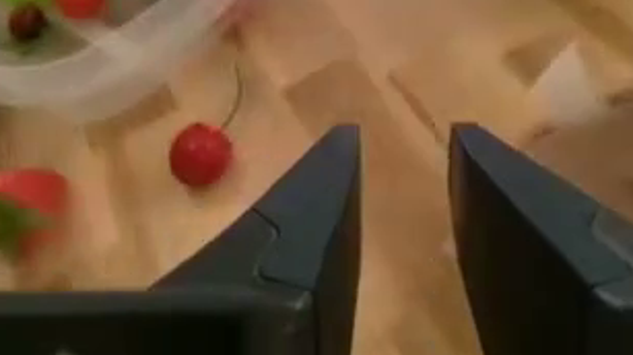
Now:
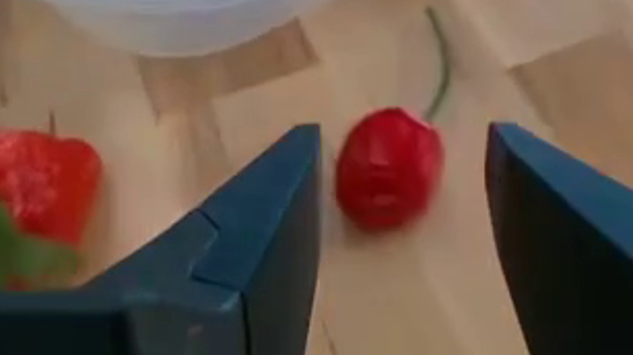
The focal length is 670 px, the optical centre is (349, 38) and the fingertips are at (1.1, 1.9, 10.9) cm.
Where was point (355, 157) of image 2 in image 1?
[181, 151]
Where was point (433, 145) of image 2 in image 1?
[222, 138]
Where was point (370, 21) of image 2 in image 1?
[208, 76]
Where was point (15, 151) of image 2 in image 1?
[18, 176]
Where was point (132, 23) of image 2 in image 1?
[78, 106]
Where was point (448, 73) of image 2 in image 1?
[240, 98]
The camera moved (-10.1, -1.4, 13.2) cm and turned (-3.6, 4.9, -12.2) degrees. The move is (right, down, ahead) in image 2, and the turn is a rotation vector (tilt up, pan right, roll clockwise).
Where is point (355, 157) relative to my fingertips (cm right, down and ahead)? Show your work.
Match in image 1: (181, 151)
Lens distortion: small
With the camera's turn undone = (181, 151) rotated by (3.6, -4.9, 12.2) degrees = (104, 66)
Disparity in x = 104 − 355 = -251 px
Pixels from centre = 104 − 349 = -245 px
Depth = (focal length × move right − pixels from centre × move ahead) / disparity = (670 × (-10.1) − (-245) × 13.2) / (-251) = (-6767 − (-3234)) / (-251) = -3533 / (-251) = 14.1 cm
Right of the camera = (x − centre x) × depth / focal length = (355 − 349) × 14.1 / 670 = 0.1 cm
Down from the camera = (y − centre y) × depth / focal length = (157 − 38) × 14.1 / 670 = 2.5 cm
From the fingertips = (right, down, depth) − fingertips = (0.1, 2.5, 14.1) − (1.1, 1.9, 10.9) = (-1.0, 0.6, 3.2) cm
Between the fingers? no
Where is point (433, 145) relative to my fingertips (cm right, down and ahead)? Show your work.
Match in image 1: (222, 138)
Lens distortion: small
With the camera's turn undone = (222, 138) rotated by (3.6, -4.9, 12.2) degrees = (149, 62)
Disparity in x = 149 − 433 = -284 px
Pixels from centre = 149 − 349 = -200 px
Depth = (focal length × move right − pixels from centre × move ahead) / disparity = (670 × (-10.1) − (-200) × 13.2) / (-284) = (-6767 − (-2640)) / (-284) = -4127 / (-284) = 14.5 cm
Right of the camera = (x − centre x) × depth / focal length = (433 − 349) × 14.5 / 670 = 1.8 cm
Down from the camera = (y − centre y) × depth / focal length = (145 − 38) × 14.5 / 670 = 2.3 cm
From the fingertips = (right, down, depth) − fingertips = (1.8, 2.3, 14.5) − (1.1, 1.9, 10.9) = (0.7, 0.4, 3.6) cm
Between the fingers? no
